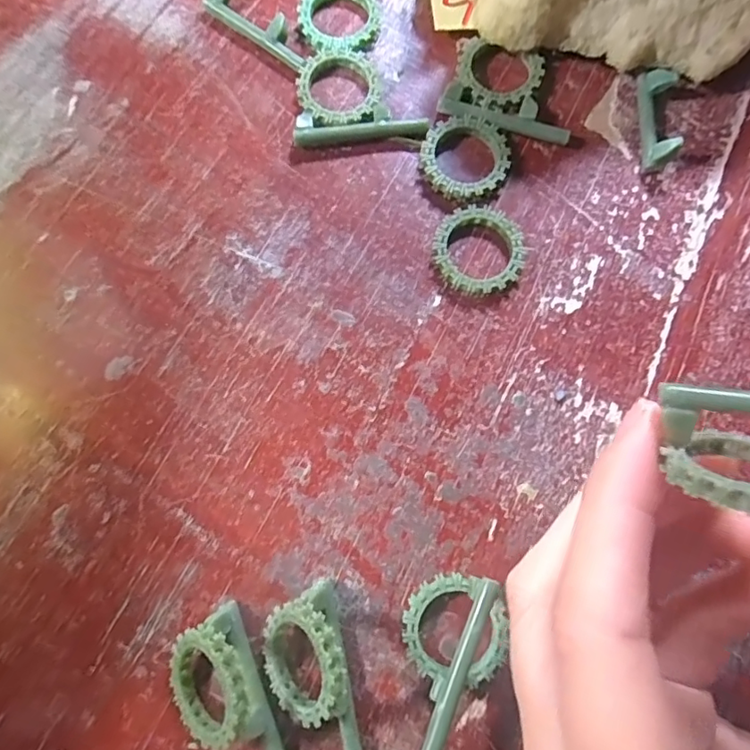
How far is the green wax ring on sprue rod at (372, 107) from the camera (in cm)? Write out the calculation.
Edges: (296, 122), (429, 122)
Actual size: about 4.1 cm
Size in the image = 429 - 296 = 133 px
Focal length: about 530 px
Depth = focal length * actual size / size in the image = 530 * 4.1 / 133 = 16.3 cm
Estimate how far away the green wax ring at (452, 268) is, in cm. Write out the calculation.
Edges: (431, 251), (527, 251)
Actual size: about 2.8 cm
Size in the image = 527 - 431 = 96 px
Depth = focal length * actual size / size in the image = 530 * 2.8 / 96 = 15.5 cm
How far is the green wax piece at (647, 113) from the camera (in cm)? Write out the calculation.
Edges: (655, 69), (661, 165)
Actual size: about 2.9 cm
Size in the image = sqrt((661 - 655)^2 + (165 - 69)^2) = 96 px
Depth = focal length * actual size / size in the image = 530 * 2.9 / 96 = 16.0 cm
